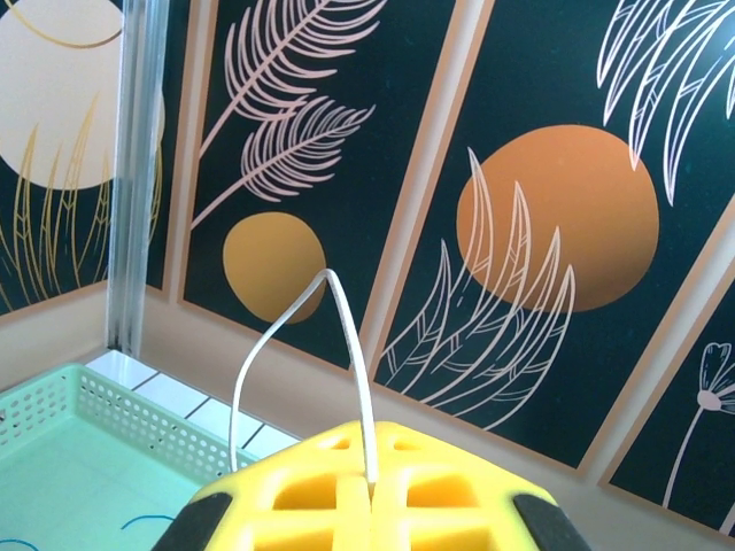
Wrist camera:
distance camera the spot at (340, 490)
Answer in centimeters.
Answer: 6.7 centimeters
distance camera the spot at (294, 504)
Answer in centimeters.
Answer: 7.4 centimeters
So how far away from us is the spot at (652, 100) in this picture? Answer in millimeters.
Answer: 476 millimeters
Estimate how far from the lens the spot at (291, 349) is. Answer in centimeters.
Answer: 72.2 centimeters
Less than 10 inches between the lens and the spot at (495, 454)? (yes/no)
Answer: no
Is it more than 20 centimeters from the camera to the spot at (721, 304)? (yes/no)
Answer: yes
